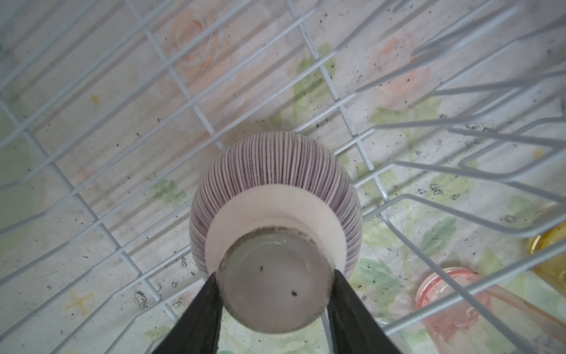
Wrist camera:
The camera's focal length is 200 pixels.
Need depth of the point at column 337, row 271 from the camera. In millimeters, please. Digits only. 89
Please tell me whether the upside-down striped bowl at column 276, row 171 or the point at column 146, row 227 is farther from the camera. point at column 146, row 227
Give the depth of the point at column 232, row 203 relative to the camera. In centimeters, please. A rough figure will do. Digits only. 10
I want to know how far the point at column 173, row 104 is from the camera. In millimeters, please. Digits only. 153
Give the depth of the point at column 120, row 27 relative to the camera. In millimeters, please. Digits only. 144
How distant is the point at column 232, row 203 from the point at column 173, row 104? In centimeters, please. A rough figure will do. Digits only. 10
